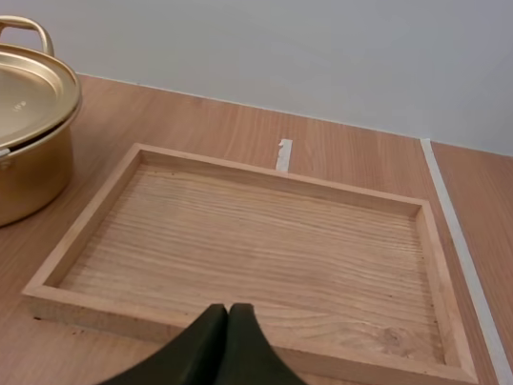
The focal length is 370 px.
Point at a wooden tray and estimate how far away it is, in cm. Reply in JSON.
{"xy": [338, 264], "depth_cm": 27.4}
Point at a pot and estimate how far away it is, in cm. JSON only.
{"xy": [23, 92], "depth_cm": 26.7}
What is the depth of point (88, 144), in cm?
34.8
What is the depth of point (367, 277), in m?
0.269
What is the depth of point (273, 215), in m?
0.300
